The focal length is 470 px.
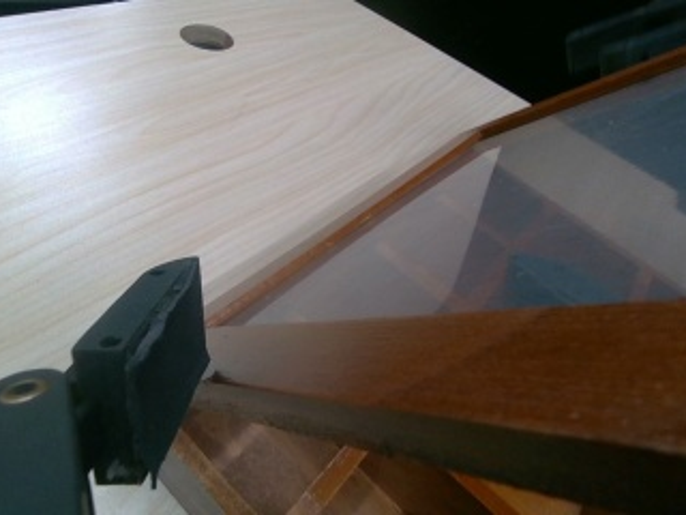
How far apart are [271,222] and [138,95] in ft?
0.507

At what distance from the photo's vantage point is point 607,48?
0.974 feet

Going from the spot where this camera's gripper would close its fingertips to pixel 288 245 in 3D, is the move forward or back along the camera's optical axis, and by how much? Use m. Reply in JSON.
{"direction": "forward", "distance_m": 0.174}

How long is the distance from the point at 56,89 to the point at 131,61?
0.233 ft

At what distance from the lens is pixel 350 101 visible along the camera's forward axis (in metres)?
0.423

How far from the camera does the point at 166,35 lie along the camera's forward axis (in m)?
0.410

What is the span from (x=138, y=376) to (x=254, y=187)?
25.3cm

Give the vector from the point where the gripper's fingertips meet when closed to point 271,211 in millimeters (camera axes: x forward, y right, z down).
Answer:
(188, -48, -38)

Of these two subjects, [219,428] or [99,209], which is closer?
[219,428]

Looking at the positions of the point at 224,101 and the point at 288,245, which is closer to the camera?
the point at 288,245

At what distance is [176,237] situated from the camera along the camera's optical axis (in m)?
0.265

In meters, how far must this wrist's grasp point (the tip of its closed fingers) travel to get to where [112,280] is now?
0.171

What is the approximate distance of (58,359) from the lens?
20.0cm

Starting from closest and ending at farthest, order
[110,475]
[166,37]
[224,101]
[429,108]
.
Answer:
[110,475] → [224,101] → [166,37] → [429,108]

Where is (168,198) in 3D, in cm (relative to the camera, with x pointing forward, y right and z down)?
(28.2, -10.9, -3.7)

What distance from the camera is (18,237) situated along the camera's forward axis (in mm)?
233

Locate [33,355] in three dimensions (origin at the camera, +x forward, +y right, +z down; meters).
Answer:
(0.198, -0.139, 0.044)

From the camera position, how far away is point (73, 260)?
23.5cm

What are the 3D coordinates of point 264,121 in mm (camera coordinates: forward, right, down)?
(365, -63, -108)

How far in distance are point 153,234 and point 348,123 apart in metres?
0.205

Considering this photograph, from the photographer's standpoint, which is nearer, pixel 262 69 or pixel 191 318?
pixel 191 318

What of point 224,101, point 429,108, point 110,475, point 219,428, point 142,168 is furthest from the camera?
point 429,108

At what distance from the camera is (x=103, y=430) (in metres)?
0.068

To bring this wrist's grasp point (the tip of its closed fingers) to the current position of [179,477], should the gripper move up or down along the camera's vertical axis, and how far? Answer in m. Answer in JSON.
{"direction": "down", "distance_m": 0.074}

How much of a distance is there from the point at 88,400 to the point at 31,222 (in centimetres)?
22.4

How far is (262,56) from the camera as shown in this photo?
433mm

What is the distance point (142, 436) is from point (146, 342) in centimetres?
1.4
